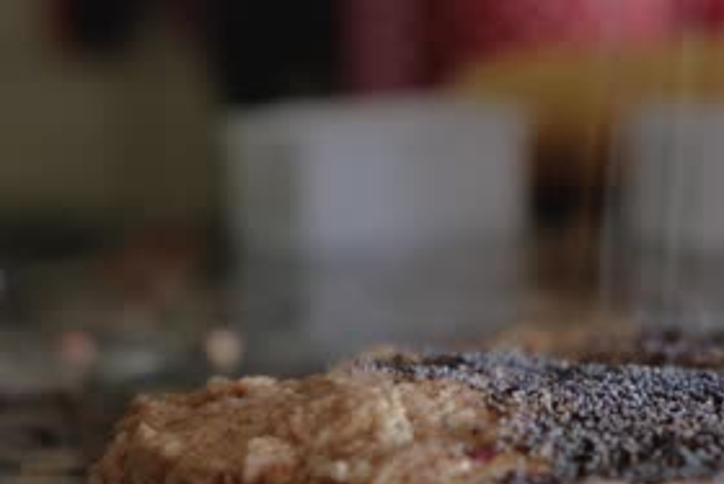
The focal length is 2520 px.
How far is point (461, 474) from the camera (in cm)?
43.9
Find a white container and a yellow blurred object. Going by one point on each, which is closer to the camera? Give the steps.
White container: pixel (376, 177), depth ≈ 80.8 cm
Yellow blurred object: pixel (639, 78), depth ≈ 90.2 cm
Comparison: 80.8 < 90.2
Closer: white container
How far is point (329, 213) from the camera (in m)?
0.797
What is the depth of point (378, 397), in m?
0.456
